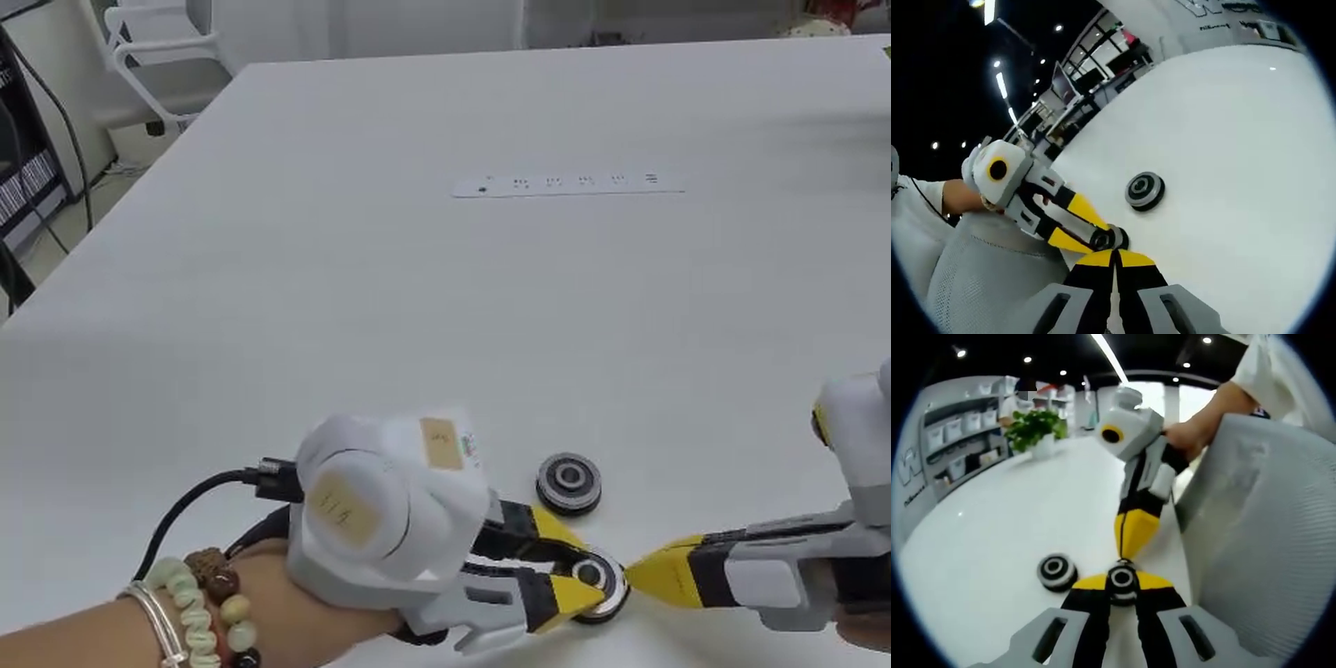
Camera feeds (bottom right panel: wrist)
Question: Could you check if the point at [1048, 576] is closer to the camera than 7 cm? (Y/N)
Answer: N

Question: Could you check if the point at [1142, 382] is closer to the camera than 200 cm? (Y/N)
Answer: N

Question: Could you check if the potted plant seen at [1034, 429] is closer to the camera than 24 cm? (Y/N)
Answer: N

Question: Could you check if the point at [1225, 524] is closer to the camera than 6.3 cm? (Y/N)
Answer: N

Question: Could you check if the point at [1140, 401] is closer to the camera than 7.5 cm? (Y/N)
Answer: N

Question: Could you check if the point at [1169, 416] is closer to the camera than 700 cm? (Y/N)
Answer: Y

